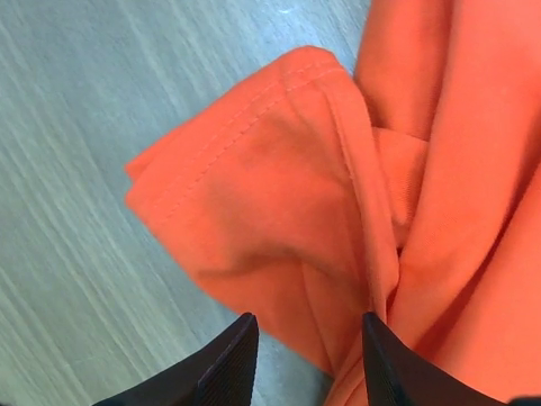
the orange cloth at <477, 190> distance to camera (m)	0.122
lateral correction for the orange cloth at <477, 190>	right
